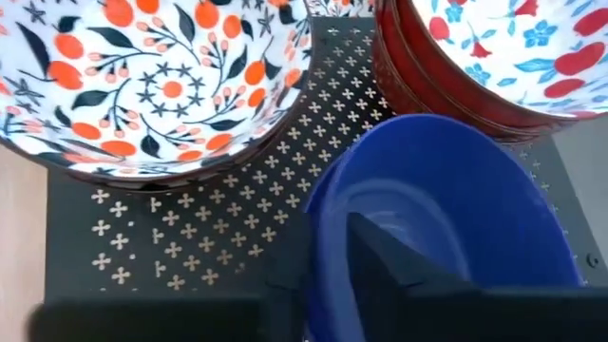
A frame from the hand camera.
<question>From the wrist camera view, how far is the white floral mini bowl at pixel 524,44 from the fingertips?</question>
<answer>18.1 centimeters.</answer>
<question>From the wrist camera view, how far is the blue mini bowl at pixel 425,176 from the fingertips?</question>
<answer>6.7 centimeters.</answer>
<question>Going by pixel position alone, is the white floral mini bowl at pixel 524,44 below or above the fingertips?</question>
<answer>Above.</answer>
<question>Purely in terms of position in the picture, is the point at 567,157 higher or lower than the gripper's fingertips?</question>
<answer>Higher.</answer>
